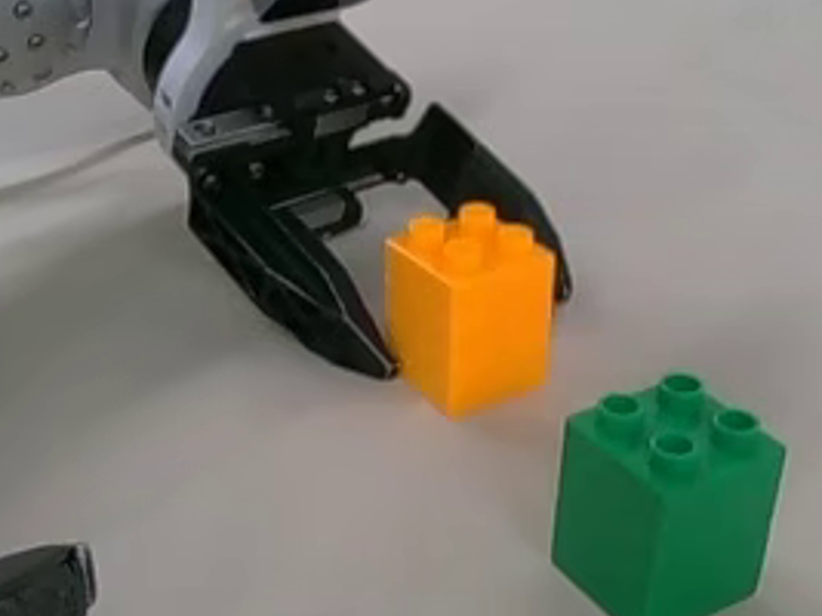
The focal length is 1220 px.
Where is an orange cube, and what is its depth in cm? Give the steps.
Position in the image: (475, 275)
Endpoints: (471, 204), (471, 411)
Size in the image = 411 - 204 = 207 px
Real size: about 5.2 cm
Depth = focal length * real size / size in the image = 1220 * 5.2 / 207 = 30.6 cm
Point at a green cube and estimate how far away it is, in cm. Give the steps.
Position in the image: (672, 472)
Endpoints: (560, 487), (769, 529)
Size in the image = sqrt((769 - 560)^2 + (529 - 487)^2) = 213 px
Real size: about 4.3 cm
Depth = focal length * real size / size in the image = 1220 * 4.3 / 213 = 24.6 cm
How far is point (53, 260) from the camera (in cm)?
38.7
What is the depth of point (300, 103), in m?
0.351
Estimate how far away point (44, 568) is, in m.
0.094
